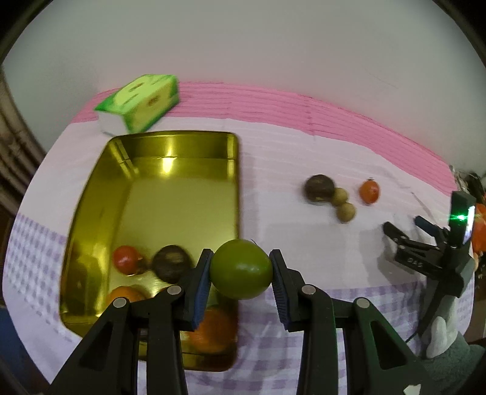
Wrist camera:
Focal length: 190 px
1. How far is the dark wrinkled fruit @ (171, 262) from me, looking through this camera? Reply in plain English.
In this image, the depth of the dark wrinkled fruit @ (171, 262) is roughly 15.2 centimeters.
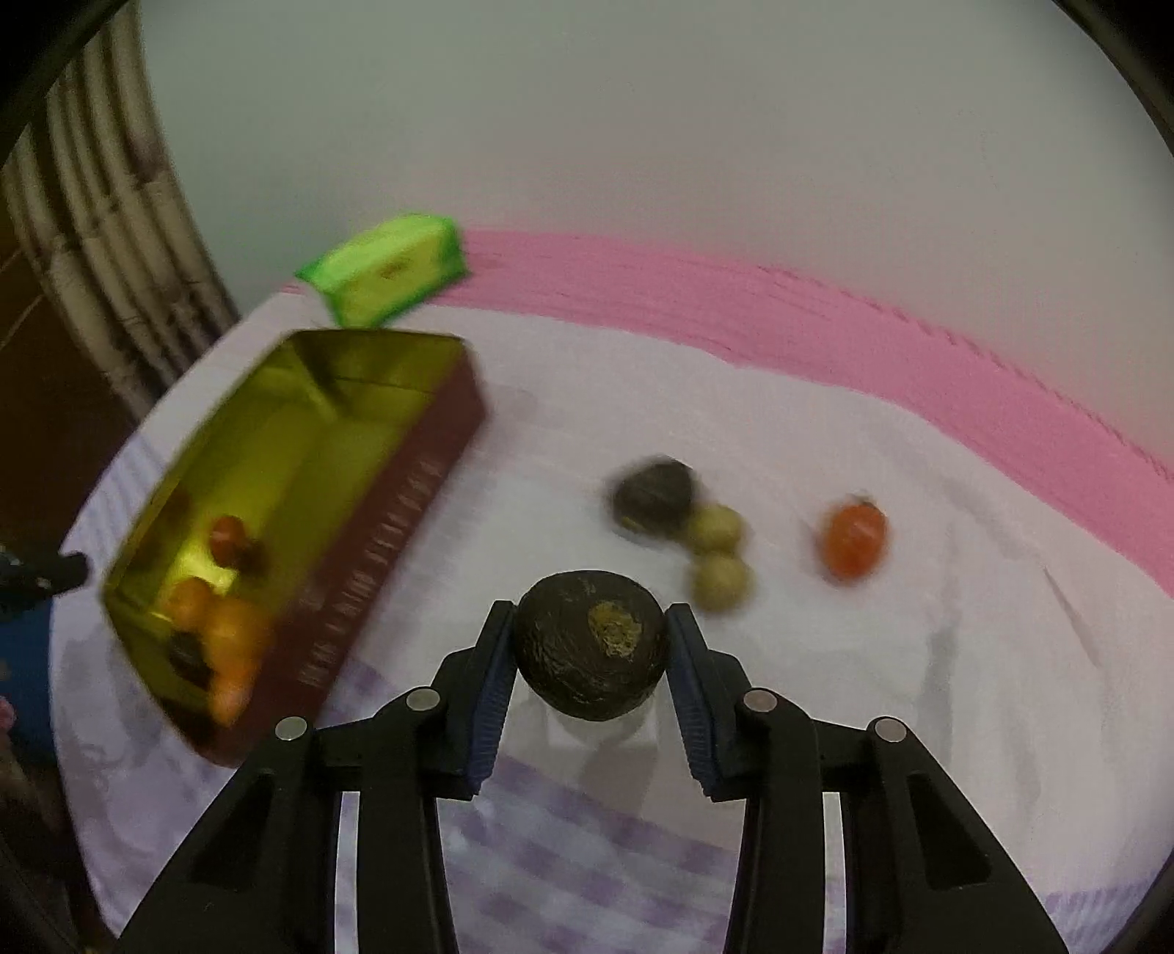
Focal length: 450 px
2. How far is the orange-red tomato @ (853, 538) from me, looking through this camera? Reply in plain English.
In this image, the depth of the orange-red tomato @ (853, 538) is roughly 16.4 centimeters.
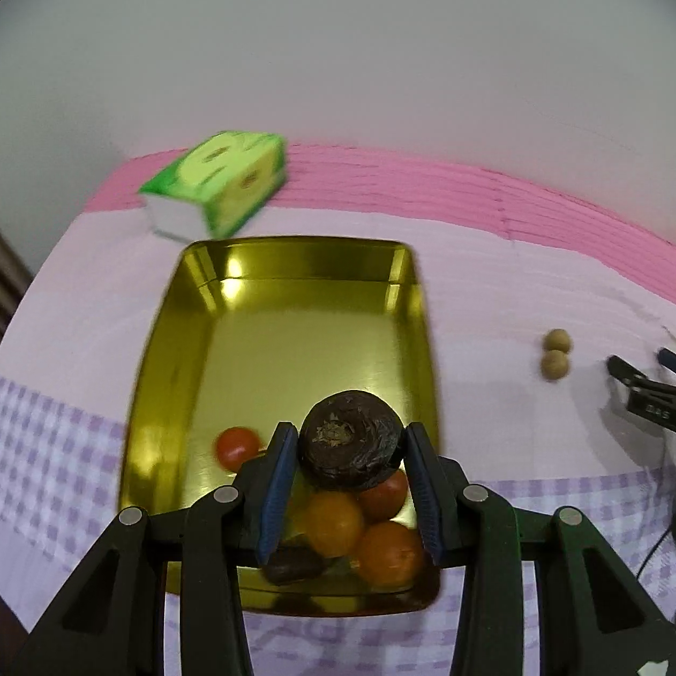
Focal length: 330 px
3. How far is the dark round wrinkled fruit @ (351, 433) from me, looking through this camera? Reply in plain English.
In this image, the depth of the dark round wrinkled fruit @ (351, 433) is roughly 11.1 centimeters.
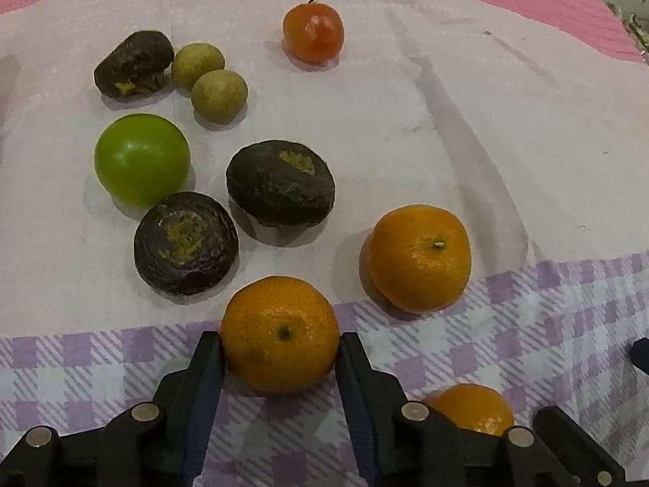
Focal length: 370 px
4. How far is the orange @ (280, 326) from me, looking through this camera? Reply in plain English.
In this image, the depth of the orange @ (280, 326) is roughly 10.6 centimeters.
